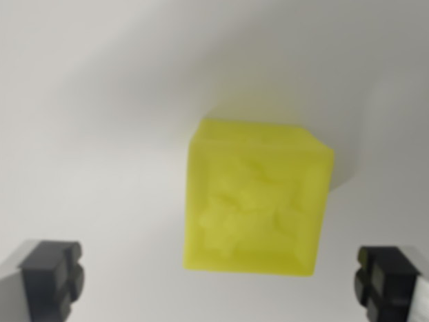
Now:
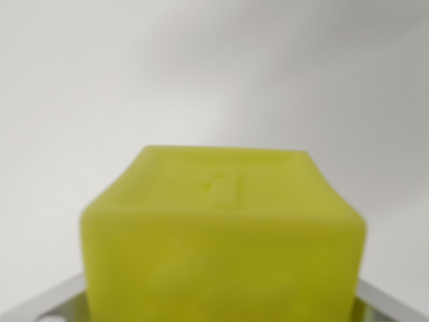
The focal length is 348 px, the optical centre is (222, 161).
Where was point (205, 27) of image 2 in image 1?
[224, 15]
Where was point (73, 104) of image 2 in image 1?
[2, 129]
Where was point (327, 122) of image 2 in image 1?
[409, 177]
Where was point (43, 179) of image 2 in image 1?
out of view
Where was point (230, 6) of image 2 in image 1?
out of view
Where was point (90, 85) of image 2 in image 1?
[29, 100]
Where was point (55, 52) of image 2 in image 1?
out of view
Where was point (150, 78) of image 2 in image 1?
[129, 94]
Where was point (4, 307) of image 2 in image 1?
out of view
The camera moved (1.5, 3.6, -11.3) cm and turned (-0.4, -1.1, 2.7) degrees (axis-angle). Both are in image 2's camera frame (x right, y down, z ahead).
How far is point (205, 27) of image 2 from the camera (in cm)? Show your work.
In image 1: (224, 15)
Lens distortion: small
Corrected for the turn = (224, 15) rotated by (0.4, 1.1, -2.7) degrees = (224, 12)
Disparity in x = 224 - 205 = 19 px
Pixels from centre = 224 - 222 = 2 px
Depth = (focal length · move right - pixels from centre · move ahead) / disparity = (348 · 1.5 - 2 · (-11.3)) / 19 = (522 - (-22.6)) / 19 = 544.6 / 19 = 28.7 cm
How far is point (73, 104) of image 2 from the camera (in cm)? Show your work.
In image 1: (2, 129)
Lens distortion: small
Corrected for the turn = (2, 129) rotated by (0.4, 1.1, -2.7) degrees = (10, 137)
Disparity in x = 10 - 73 = -63 px
Pixels from centre = 10 - 222 = -212 px
Depth = (focal length · move right - pixels from centre · move ahead) / disparity = (348 · 1.5 - (-212) · (-11.3)) / (-63) = (522 - 2395.6) / (-63) = -1873.6 / (-63) = 29.7 cm
